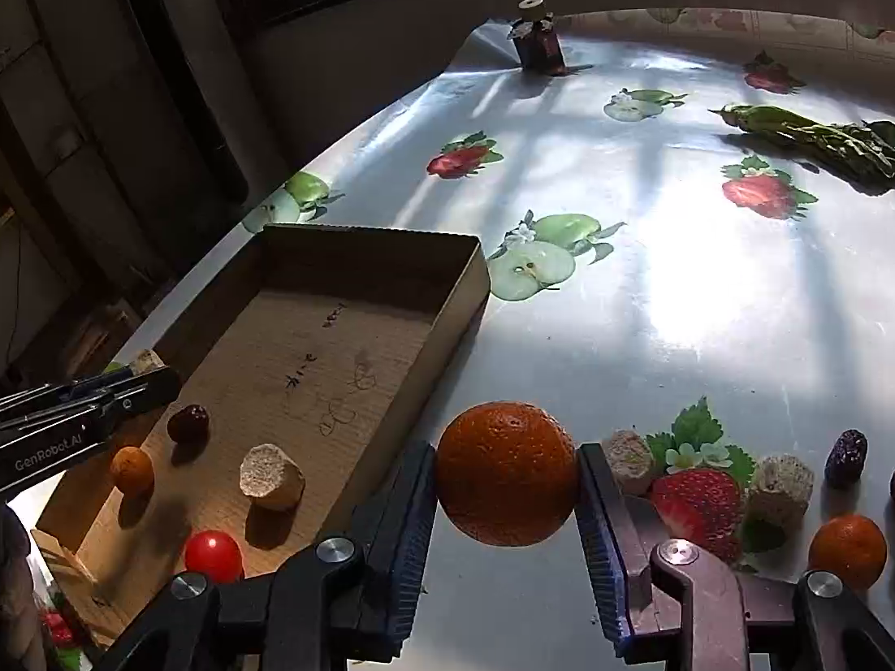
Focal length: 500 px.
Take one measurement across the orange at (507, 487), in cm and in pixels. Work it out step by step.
Physical size ~ 3.4 cm
Edges: (507, 401), (507, 547)
Apparent size = 547 - 401 = 146 px
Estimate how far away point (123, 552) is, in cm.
21.6
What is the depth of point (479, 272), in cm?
28.4
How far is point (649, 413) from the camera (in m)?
0.22
